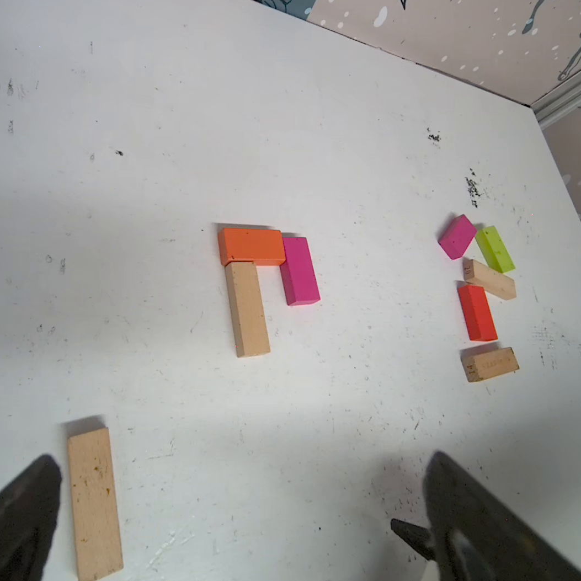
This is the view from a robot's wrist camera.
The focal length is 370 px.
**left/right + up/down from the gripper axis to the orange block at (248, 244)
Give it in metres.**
The gripper should go 0.008 metres to the right and 0.052 metres down.

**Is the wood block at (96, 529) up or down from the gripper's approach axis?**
To aim directly at the wood block at (96, 529), the end effector must shift, in its own frame, down.

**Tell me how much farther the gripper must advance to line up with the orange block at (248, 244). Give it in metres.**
0.242 metres or so.

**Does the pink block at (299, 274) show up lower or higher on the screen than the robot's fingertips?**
The pink block at (299, 274) is higher in the photo.

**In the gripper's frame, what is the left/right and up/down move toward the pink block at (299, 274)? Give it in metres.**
In the gripper frame, pointing the fingers straight at the pink block at (299, 274) calls for a shift of 0.056 metres to the right and 0.080 metres down.

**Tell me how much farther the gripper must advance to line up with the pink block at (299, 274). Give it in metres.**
0.241 metres or so.

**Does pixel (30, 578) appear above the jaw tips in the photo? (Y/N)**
N.

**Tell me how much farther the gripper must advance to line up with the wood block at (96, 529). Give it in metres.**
0.067 metres or so.

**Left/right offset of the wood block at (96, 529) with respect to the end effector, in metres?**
I'd say 0.085 metres to the left.

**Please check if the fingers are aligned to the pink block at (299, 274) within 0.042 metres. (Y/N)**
N

